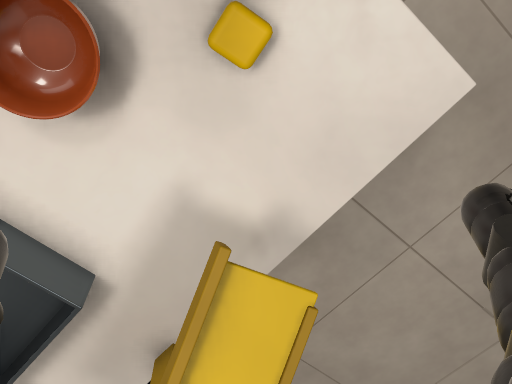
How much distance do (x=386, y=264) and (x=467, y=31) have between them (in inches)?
29.57

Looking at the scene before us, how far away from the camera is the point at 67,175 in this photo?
467 millimetres

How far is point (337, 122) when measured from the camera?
452mm

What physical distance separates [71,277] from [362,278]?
122.7cm

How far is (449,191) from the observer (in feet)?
4.669

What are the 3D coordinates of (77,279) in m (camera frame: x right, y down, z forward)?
(-0.193, 0.095, 0.502)

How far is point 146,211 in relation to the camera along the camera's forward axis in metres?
0.491

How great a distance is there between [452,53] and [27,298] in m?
1.149

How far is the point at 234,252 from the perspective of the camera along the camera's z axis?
20.50 inches

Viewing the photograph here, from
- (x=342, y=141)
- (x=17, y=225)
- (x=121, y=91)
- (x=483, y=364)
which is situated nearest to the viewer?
(x=121, y=91)

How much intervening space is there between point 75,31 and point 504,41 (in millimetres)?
1176

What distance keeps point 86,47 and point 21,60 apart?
60 mm

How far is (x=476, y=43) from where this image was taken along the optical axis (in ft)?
3.980

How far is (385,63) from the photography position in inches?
16.80

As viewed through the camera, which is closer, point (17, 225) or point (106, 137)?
point (106, 137)

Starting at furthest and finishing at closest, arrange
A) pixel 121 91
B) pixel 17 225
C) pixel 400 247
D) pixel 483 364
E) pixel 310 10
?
pixel 483 364, pixel 400 247, pixel 17 225, pixel 121 91, pixel 310 10

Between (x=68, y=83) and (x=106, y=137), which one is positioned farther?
(x=106, y=137)

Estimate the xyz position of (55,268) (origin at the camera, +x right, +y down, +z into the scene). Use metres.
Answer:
(-0.212, 0.081, 0.491)

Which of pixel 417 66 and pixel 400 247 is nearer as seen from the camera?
pixel 417 66

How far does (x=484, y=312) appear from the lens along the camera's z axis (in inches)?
65.73

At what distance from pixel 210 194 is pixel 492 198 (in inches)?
14.81

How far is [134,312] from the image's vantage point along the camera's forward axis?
0.557 meters

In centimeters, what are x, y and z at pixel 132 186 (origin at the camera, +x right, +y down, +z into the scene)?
(-12.7, -0.6, 47.6)
